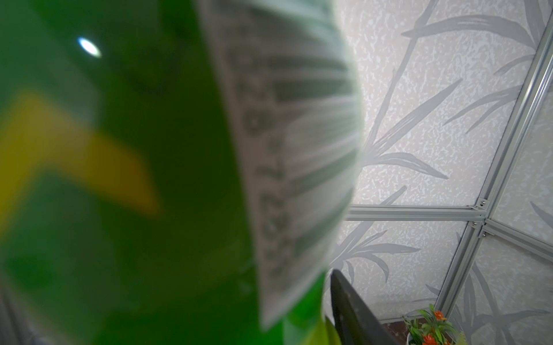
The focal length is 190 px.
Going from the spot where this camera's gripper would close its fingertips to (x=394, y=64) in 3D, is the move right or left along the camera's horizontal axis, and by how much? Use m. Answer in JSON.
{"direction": "right", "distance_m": 0.268}

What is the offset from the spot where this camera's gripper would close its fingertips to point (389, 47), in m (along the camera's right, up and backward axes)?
(0.250, 0.306, -0.330)

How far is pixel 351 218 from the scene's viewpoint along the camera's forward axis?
1.755ft

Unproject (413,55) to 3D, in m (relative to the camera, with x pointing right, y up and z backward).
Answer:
(0.311, 0.246, -0.438)

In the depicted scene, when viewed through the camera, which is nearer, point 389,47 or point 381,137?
point 389,47

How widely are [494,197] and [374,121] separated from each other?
0.445 m

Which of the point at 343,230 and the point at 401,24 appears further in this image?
the point at 343,230

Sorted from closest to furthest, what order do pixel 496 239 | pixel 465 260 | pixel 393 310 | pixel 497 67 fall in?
pixel 497 67 → pixel 496 239 → pixel 465 260 → pixel 393 310

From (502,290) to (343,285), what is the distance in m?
0.824

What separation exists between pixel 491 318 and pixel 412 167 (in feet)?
1.634

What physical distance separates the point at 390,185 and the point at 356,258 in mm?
228

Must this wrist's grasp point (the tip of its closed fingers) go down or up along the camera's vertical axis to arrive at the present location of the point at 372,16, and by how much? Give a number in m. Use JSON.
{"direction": "up", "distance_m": 0.351}

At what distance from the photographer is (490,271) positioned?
578mm

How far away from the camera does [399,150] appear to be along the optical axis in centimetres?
50.2

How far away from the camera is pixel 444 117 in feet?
1.631

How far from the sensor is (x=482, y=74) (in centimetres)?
48.2

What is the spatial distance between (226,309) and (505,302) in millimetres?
861

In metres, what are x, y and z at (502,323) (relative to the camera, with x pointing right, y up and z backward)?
(0.644, -0.405, -0.550)

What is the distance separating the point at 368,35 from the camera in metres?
0.409

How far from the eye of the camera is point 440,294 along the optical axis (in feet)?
2.236

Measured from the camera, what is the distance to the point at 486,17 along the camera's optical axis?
44.6 centimetres

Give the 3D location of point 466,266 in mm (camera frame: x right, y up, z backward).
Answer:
(612, -284, -621)

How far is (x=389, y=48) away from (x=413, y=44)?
0.059 metres

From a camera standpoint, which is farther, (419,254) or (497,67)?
(419,254)

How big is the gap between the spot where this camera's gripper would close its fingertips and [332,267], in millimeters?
553

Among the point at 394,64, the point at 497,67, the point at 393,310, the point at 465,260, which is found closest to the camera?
the point at 394,64

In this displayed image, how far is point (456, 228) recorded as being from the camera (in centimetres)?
61.5
